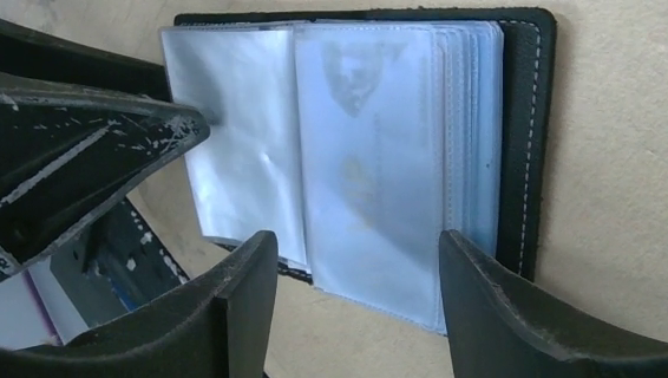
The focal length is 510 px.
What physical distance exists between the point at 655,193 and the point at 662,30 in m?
0.04

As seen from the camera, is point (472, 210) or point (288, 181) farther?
point (288, 181)

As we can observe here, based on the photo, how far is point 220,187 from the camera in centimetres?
21.7

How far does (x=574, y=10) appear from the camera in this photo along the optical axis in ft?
0.40

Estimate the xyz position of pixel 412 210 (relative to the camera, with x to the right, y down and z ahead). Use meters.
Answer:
(0.024, 0.007, 0.153)

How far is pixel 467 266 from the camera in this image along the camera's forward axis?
0.11m

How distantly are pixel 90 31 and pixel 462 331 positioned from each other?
259 millimetres

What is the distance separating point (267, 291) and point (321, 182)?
0.05m

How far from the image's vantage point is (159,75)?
8.59 inches

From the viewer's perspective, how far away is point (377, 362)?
20.0cm

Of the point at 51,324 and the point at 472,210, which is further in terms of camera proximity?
the point at 51,324

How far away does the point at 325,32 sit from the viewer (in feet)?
0.52

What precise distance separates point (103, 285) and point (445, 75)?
0.28 m

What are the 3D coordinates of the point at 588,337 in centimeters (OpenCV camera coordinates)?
(3.6, 2.1, 7.1)

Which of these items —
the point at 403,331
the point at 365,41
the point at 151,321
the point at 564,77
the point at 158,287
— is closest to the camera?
the point at 151,321

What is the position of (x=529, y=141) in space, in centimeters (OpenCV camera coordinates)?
(5.1, -1.3, 13.2)

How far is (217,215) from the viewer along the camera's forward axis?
8.79 inches

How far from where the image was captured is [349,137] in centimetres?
16.1

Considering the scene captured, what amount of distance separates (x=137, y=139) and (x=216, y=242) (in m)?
0.07

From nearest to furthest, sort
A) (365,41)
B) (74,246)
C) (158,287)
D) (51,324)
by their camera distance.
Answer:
(365,41)
(158,287)
(74,246)
(51,324)

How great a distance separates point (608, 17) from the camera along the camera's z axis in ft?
0.39

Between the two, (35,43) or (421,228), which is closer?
(421,228)
